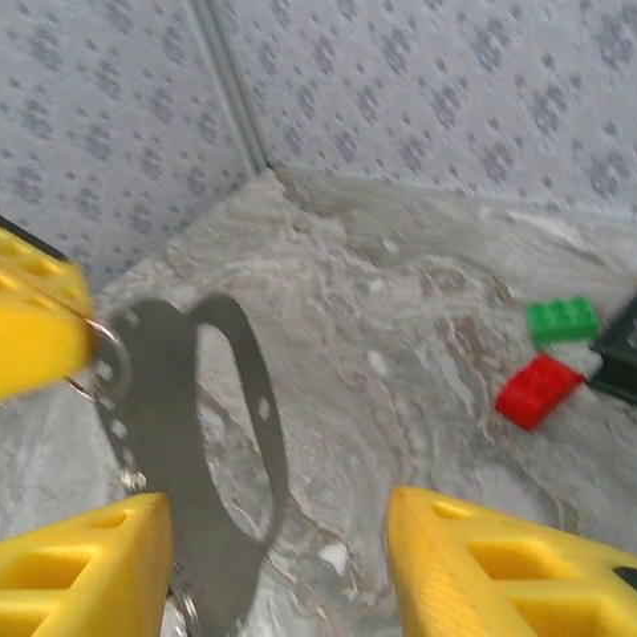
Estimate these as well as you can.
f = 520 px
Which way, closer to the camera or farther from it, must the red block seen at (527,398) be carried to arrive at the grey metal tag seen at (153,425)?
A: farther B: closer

B

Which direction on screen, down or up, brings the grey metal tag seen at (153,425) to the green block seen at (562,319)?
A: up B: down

A

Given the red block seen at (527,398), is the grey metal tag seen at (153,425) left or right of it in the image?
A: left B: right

A

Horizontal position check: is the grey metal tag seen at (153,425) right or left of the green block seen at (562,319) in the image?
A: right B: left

B

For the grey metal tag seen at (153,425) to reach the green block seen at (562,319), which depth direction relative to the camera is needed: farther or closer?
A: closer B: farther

B

